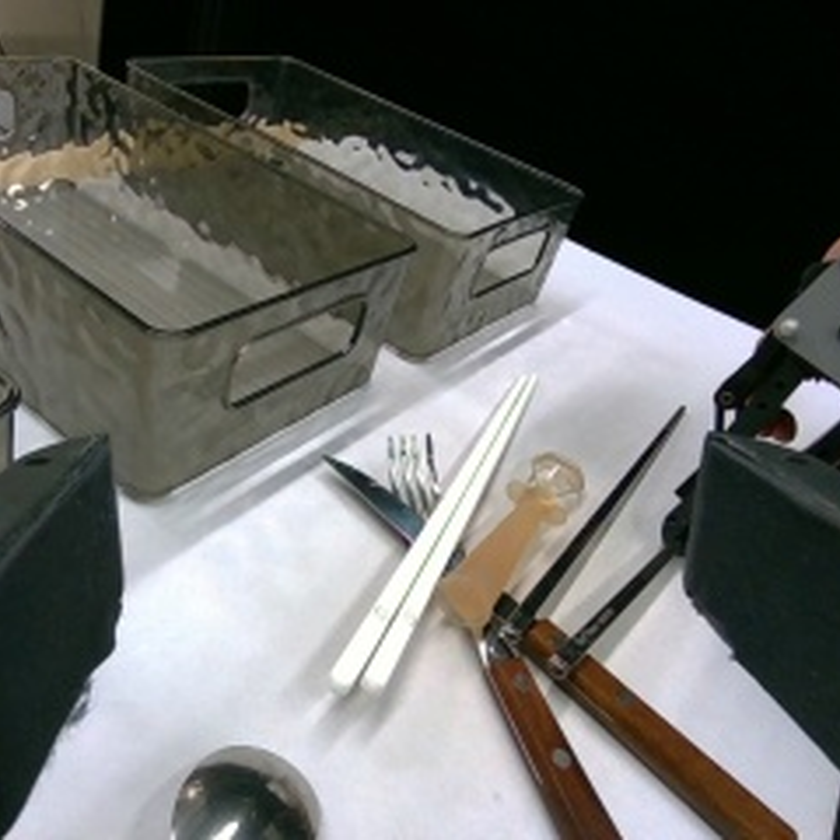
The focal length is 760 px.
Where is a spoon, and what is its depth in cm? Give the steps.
Location: (246, 796)
Endpoints: (180, 792), (313, 792)
Apparent size = 313 - 180 = 133 px
Real size ≈ 3.6 cm
Depth = focal length × real size / apparent size = 760 × 3.6 / 133 = 20.6 cm
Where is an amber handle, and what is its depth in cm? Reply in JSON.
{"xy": [600, 698], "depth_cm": 25.1}
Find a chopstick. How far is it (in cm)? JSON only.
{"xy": [379, 638], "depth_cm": 24.0}
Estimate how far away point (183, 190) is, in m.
0.433
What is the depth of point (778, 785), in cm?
25.1
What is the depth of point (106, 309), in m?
0.248
